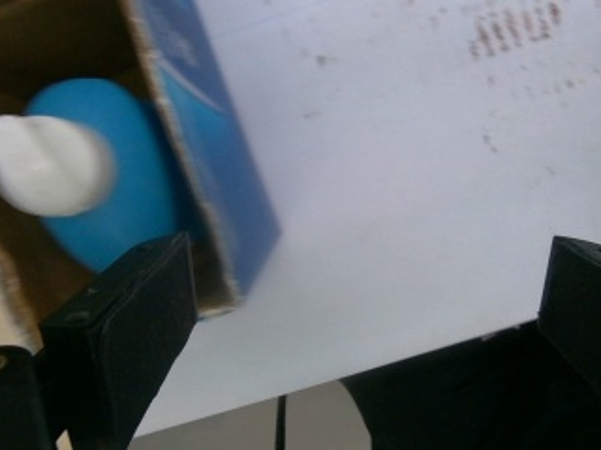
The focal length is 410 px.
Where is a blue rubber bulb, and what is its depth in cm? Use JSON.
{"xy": [147, 210], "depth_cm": 16.3}
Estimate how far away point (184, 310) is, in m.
0.10
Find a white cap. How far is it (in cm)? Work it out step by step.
Location: (47, 154)
Opposite edges: (45, 117), (45, 214)
Size in the image = 214 - 117 = 97 px
Physical size ≈ 3.2 cm
Depth = focal length · physical size / size in the image = 410 · 3.2 / 97 = 13.5 cm
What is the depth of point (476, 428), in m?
0.47
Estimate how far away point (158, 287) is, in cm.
8.2
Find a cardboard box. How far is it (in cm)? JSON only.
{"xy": [10, 47], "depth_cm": 19.6}
